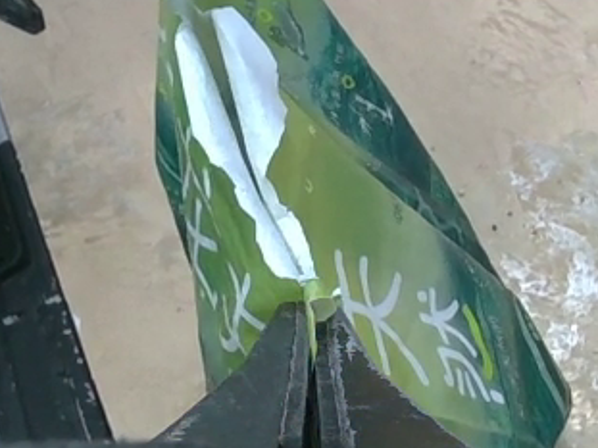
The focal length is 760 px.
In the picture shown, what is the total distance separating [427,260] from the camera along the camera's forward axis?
0.187 metres

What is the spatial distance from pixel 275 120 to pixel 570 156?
0.913 feet

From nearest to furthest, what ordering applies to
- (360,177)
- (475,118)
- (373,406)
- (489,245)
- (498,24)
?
(373,406) < (360,177) < (489,245) < (475,118) < (498,24)

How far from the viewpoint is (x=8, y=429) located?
0.421m

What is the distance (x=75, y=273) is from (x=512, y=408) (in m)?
0.337

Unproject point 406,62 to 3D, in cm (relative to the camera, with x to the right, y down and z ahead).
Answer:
(6.7, -10.0, 46.8)

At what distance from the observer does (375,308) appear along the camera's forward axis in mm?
163

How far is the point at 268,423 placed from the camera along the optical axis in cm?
8.6

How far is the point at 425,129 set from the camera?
1.425 ft

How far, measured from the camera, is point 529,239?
0.372 m

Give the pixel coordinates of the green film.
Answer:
(310, 329)

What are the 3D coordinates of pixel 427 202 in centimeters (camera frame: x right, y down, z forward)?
(3.4, -0.6, 20.1)

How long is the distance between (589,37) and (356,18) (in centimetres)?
15.4

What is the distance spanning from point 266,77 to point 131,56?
1.479 ft

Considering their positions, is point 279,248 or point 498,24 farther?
point 498,24

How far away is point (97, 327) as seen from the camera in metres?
0.445

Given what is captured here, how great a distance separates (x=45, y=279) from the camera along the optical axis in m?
0.478

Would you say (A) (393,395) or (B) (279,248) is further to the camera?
(B) (279,248)
